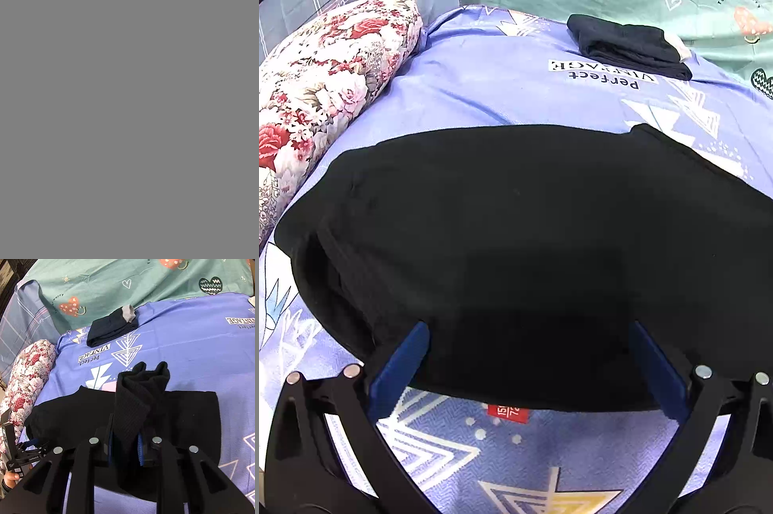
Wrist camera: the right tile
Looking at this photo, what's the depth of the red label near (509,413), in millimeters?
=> The red label near (509,413) sits about 103 millimeters away.
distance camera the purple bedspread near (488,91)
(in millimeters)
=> It's roughly 249 millimeters from the lens.
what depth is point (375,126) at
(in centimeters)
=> 24.5 centimeters from the camera.
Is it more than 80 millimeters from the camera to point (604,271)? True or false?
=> True.
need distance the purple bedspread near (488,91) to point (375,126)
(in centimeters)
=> Close to 15.2 centimeters.
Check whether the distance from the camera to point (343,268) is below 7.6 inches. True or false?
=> True.
